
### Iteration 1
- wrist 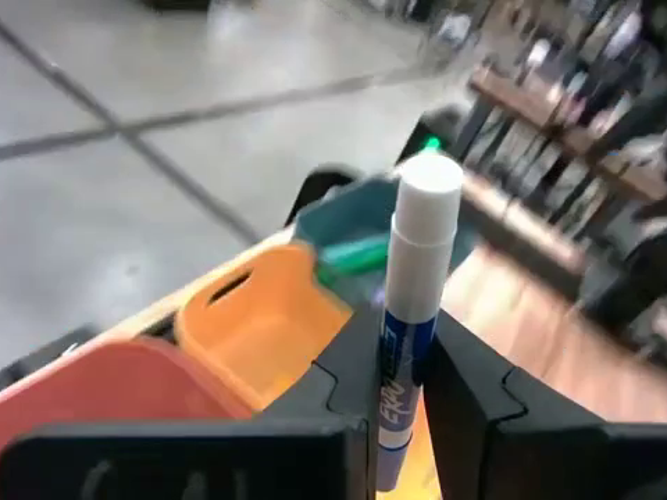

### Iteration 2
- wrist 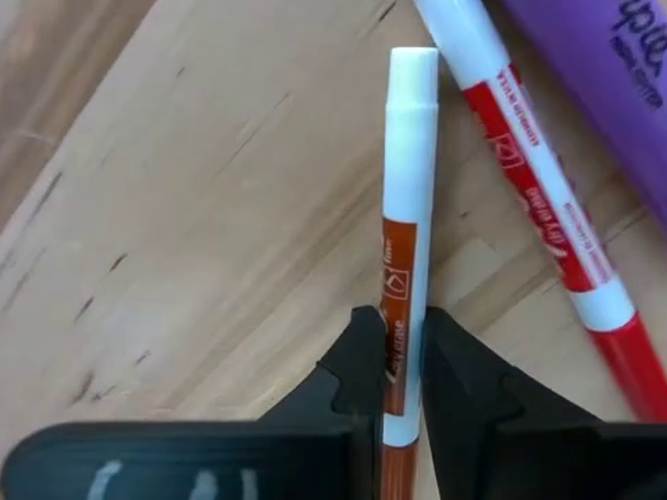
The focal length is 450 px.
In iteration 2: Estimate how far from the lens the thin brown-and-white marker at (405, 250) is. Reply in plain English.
0.3 feet from the camera.
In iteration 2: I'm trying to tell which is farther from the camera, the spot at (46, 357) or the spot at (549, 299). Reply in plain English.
The spot at (46, 357), I'd say.
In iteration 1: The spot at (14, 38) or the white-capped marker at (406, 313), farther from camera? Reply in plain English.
The spot at (14, 38) sits farther back.
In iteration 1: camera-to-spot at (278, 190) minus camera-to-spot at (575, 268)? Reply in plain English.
Close to 4.6 feet.
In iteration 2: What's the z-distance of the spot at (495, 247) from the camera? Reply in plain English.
Maybe 0.3 feet.
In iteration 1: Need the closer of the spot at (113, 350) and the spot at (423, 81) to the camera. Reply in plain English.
Pretty sure it's the spot at (113, 350).
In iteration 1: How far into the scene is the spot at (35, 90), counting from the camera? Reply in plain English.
Its depth is about 6.5 feet.
